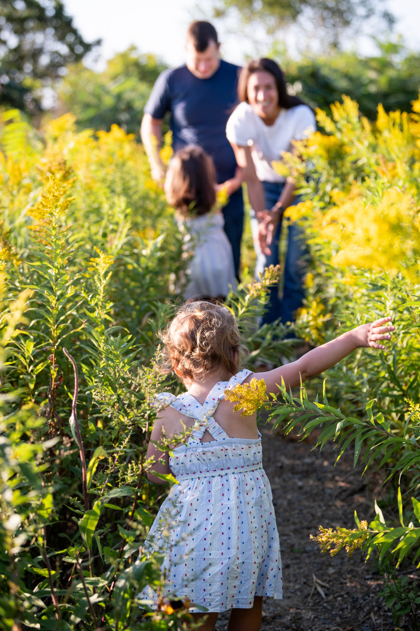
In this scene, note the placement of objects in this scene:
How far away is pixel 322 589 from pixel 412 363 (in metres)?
0.91

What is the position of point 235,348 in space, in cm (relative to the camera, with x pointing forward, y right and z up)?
(173, 8, -10)

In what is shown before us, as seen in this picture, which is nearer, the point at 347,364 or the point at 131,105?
the point at 347,364

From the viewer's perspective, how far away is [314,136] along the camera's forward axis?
106 inches

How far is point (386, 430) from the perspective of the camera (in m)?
1.34

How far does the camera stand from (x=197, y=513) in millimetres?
1528

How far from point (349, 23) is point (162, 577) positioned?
31893mm

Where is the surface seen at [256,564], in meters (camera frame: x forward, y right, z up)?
(1.55, 0.12, -0.66)

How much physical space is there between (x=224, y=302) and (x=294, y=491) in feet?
3.82

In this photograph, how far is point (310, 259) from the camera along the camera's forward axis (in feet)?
12.0

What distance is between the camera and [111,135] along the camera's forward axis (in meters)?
3.79

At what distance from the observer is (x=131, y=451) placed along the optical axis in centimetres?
145

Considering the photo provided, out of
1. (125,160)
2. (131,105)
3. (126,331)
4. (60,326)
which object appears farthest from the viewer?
(131,105)

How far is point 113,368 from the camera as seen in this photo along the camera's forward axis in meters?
1.45

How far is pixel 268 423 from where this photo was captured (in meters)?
3.34

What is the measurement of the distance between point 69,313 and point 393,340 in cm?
100

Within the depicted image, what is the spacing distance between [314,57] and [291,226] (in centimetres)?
759

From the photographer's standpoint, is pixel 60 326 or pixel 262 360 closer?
pixel 60 326

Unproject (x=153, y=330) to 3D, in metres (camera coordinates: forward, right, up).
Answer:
(1.97, -0.19, -0.05)

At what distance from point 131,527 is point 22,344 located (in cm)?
58

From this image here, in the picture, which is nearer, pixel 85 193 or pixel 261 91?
pixel 85 193

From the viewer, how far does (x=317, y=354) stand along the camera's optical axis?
62.6 inches

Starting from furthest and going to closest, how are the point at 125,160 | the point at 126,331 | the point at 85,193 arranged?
the point at 125,160 > the point at 85,193 > the point at 126,331
